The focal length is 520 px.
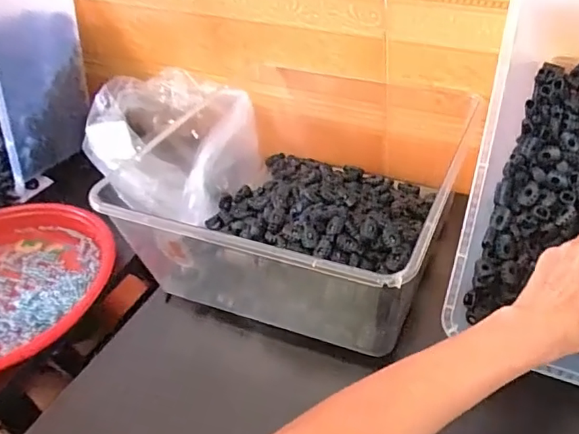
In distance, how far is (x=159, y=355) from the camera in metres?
0.601

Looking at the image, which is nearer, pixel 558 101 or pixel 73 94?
pixel 558 101

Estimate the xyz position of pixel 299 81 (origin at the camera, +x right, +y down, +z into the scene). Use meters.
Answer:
(0.016, -0.174, 0.676)

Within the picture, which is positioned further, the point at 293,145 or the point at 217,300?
the point at 293,145

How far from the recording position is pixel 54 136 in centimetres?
79.0

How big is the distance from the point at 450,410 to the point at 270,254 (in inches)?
7.19

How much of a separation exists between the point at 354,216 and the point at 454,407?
0.824 ft

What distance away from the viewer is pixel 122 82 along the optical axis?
0.757m

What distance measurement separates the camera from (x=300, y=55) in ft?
2.137

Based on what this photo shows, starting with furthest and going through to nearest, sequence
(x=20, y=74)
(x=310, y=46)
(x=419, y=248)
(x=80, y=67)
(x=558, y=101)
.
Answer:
(x=80, y=67)
(x=20, y=74)
(x=310, y=46)
(x=558, y=101)
(x=419, y=248)

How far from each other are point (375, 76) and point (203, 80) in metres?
0.253

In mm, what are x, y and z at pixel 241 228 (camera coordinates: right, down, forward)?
(-51, 12, 597)

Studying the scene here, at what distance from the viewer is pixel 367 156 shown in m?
0.690

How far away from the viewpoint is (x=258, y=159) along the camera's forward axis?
2.446 feet

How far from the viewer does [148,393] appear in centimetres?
59.5

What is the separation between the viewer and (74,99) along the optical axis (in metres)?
0.801

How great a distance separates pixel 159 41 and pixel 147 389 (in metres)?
0.473

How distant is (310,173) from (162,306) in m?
0.236

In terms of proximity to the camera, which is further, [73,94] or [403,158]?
[73,94]

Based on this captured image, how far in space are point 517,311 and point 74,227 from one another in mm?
539

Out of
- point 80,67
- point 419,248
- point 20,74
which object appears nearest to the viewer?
point 419,248

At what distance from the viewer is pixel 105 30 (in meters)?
0.815

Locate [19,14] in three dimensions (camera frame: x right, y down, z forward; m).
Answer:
(-0.330, -0.253, 0.707)
